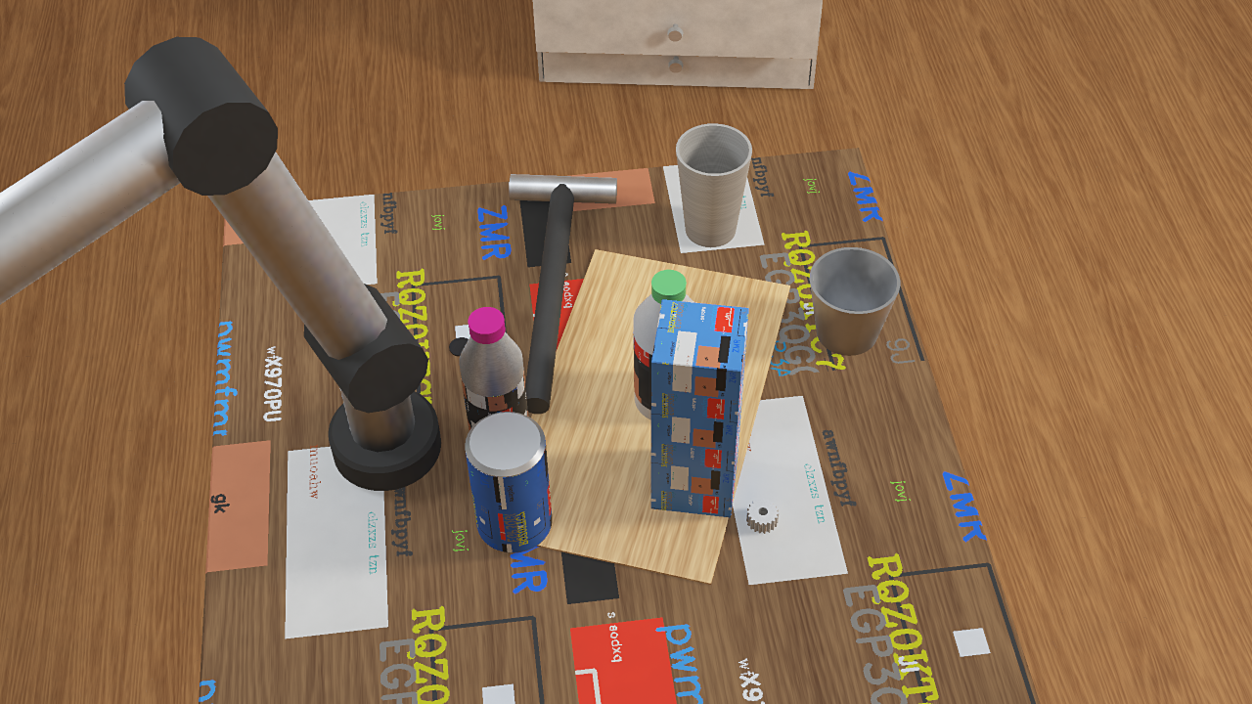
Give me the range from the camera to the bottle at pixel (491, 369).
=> Approximately 1.31 m
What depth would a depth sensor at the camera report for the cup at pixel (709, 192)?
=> Approximately 1.51 m
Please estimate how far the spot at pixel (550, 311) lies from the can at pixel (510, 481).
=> Approximately 0.27 m
